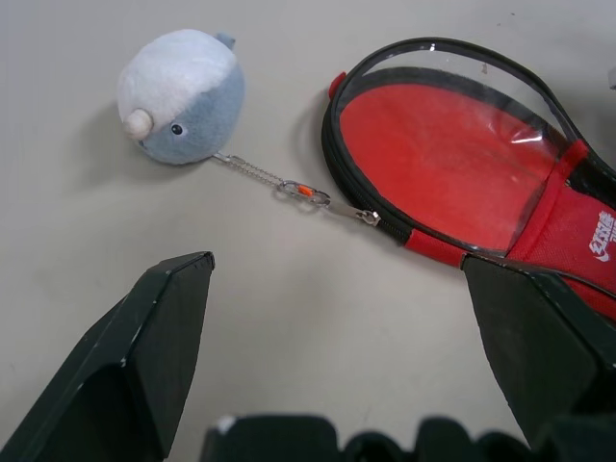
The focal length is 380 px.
please estimate depth for point 200,72
A: 3.5 inches
B: 1.6 inches
C: 7.4 inches
C
distance camera point 422,131
A: 19.7 inches
B: 9.6 inches
C: 4.7 inches
B
Depth to point 176,270, please.
A: 4.7 inches
B: 2.0 inches
C: 3.1 inches
C
For this image, determine the depth of point 534,419.
A: 2.8 inches
B: 4.0 inches
A
How much distance separates the camera from point 431,141?
A: 4.4 inches
B: 9.5 inches
B
